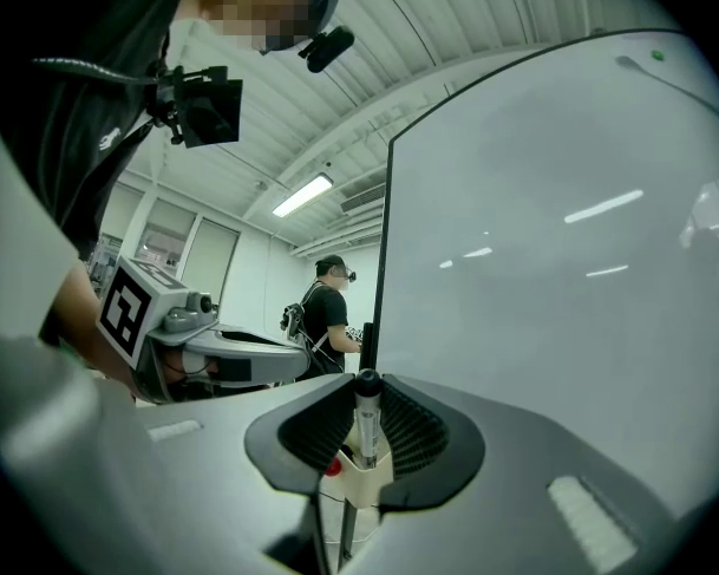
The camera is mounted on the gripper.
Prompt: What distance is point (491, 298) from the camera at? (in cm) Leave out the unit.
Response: 19.8

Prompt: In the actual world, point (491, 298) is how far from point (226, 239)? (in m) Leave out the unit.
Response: 4.206

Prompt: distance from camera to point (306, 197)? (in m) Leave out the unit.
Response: 2.103

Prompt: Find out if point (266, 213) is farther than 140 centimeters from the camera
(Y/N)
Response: Y

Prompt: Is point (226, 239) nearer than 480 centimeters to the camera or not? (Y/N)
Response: Y

